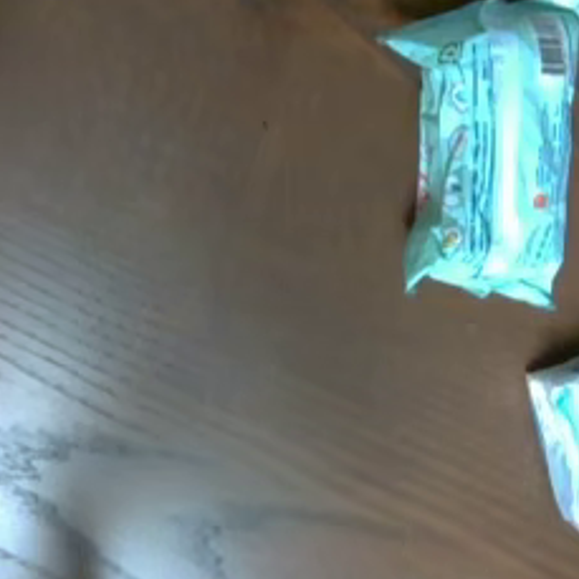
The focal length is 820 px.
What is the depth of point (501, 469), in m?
0.376
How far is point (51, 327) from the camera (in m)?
0.345
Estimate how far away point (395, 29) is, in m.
0.329
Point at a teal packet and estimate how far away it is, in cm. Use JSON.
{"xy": [489, 51], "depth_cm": 30.0}
